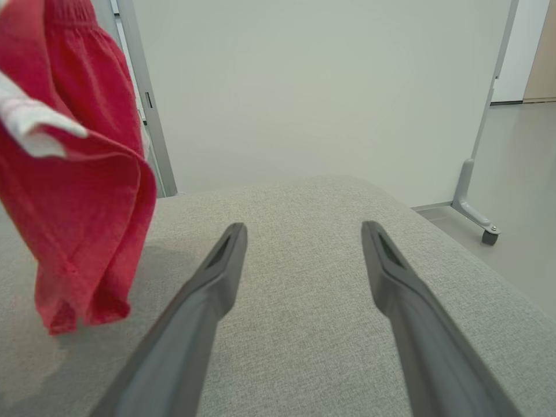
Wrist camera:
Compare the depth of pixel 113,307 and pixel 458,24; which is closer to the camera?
pixel 113,307

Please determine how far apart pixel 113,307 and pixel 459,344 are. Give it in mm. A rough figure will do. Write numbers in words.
two hundred twenty-nine millimetres

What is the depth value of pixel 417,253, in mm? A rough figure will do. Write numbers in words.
three hundred twenty-six millimetres

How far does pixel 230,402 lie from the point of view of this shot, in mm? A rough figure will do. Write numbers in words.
one hundred ninety-eight millimetres

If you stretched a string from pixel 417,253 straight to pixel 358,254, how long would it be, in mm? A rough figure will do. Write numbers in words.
seventy-one millimetres

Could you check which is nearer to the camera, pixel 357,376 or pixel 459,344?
pixel 459,344

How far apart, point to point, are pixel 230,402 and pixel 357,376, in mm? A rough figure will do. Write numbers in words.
ninety-two millimetres

